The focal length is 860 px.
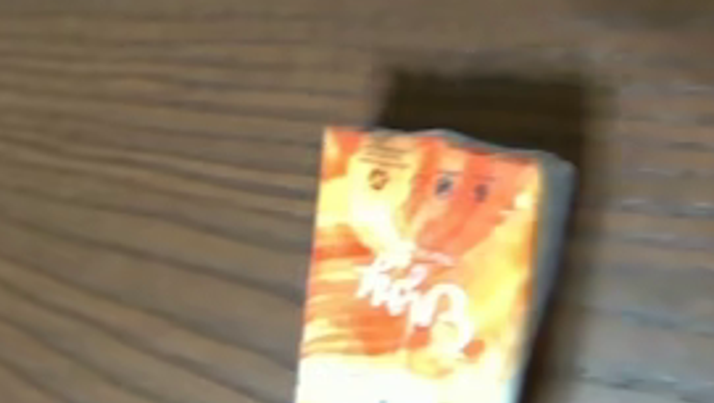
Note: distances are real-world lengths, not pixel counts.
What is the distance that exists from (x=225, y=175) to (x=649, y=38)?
0.113 m

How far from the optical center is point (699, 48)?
0.177 meters

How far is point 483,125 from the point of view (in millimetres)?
198

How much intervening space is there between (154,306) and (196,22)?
0.272 ft

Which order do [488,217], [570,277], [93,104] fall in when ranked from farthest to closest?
[93,104], [570,277], [488,217]

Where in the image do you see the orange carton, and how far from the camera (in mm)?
[428, 317], 175 mm

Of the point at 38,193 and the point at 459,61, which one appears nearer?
the point at 459,61

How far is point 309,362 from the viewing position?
0.621ft

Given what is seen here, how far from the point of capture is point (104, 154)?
25.3 centimetres

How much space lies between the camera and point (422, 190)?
176 mm

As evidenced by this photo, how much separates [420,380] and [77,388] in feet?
0.442

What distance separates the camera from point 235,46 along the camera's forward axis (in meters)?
0.229

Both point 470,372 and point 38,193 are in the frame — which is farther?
point 38,193

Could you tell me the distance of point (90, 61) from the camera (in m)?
0.255

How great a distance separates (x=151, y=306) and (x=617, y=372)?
0.130 meters

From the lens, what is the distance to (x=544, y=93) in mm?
192

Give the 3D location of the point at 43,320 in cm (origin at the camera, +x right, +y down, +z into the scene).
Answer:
(-10.1, 3.8, 26.9)

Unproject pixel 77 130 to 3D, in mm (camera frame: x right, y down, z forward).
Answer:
(-87, -22, 258)
